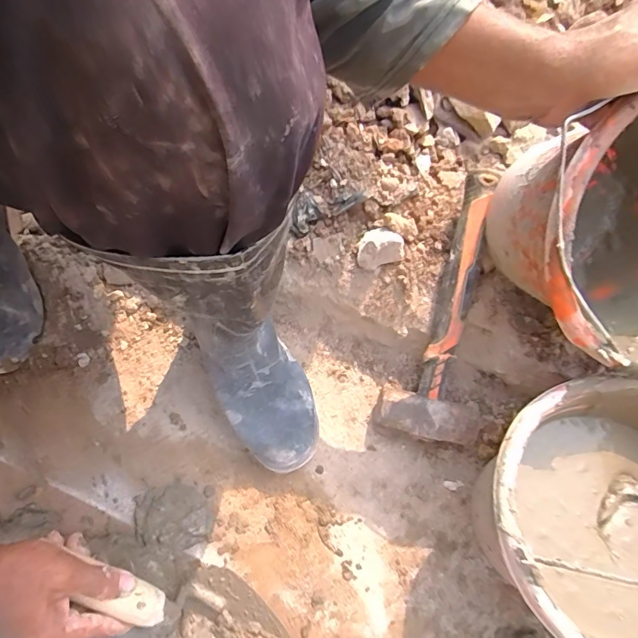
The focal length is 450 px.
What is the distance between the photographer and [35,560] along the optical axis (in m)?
0.304

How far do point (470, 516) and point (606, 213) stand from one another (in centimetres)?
36.4

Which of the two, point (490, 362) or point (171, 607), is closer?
point (171, 607)

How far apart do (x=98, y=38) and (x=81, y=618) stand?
1.289 ft

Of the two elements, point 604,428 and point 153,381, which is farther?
point 153,381

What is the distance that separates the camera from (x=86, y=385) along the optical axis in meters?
0.524

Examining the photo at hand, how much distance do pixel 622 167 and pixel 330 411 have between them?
403mm

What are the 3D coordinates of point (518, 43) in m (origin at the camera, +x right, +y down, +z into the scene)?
(0.131, -0.183, 0.321)

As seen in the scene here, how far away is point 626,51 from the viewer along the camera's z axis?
1.023ft

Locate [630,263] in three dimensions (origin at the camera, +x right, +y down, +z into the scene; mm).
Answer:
(327, -57, 514)

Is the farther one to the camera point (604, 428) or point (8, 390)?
point (8, 390)

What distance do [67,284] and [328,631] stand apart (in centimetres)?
50.8

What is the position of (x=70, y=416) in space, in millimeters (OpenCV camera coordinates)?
(-301, 119, 504)

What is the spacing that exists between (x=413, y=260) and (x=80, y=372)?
0.431 metres

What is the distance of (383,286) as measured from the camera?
546mm

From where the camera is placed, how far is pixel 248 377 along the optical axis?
491 mm

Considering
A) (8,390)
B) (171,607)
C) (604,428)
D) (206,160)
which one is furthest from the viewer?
(8,390)

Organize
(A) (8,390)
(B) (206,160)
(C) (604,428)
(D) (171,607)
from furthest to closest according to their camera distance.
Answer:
(A) (8,390) > (C) (604,428) > (D) (171,607) > (B) (206,160)

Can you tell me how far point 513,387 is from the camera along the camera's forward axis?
541 millimetres

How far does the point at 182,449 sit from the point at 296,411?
0.142 meters

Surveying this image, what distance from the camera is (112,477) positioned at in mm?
485

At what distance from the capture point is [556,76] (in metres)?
0.323

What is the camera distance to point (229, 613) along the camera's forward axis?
413mm
